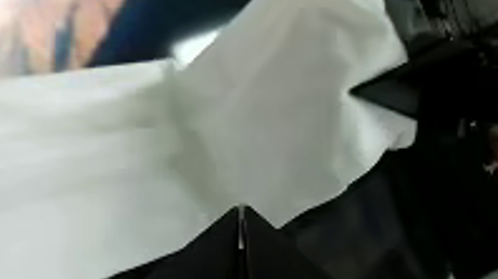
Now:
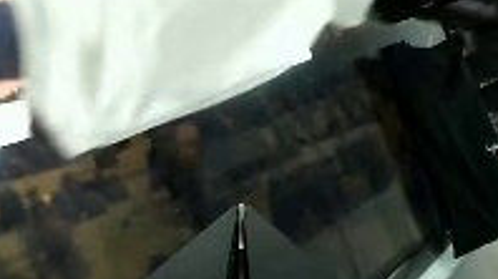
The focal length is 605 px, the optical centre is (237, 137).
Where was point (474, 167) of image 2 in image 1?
[472, 192]
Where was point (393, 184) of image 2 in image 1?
[387, 222]
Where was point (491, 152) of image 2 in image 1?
[489, 172]
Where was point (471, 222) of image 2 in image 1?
[472, 251]
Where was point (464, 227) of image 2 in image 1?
[464, 257]
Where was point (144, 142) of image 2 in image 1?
hidden
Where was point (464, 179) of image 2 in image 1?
[462, 206]
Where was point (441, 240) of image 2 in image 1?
[441, 272]
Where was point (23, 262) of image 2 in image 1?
out of view
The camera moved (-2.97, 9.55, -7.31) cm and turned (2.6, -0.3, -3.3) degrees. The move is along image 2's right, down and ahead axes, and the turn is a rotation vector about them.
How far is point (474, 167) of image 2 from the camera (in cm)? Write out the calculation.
Same point in image 1: (472, 192)
Lens distortion: small
Corrected for the turn = (472, 192) rotated by (-2.6, 0.3, 3.3) degrees = (473, 234)
Shift in y = 234 - 167 = 67 px
Pixels from centre = 234 - 137 = 97 px
Depth = (focal length * move down - pixels from centre * move ahead) / shift = (605 * 9.55 - 97 * (-7.31)) / 67 = (5777.75 - (-709.07)) / 67 = 6486.82 / 67 = 96.8 cm
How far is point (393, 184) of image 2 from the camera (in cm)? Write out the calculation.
Same point in image 1: (387, 222)
Lens distortion: small
Corrected for the turn = (387, 222) rotated by (-2.6, 0.3, 3.3) degrees = (386, 259)
Shift in y = 259 - 184 = 75 px
Pixels from centre = 259 - 137 = 122 px
Depth = (focal length * move down - pixels from centre * move ahead) / shift = (605 * 9.55 - 122 * (-7.31)) / 75 = (5777.75 - (-891.82)) / 75 = 6669.57 / 75 = 88.9 cm
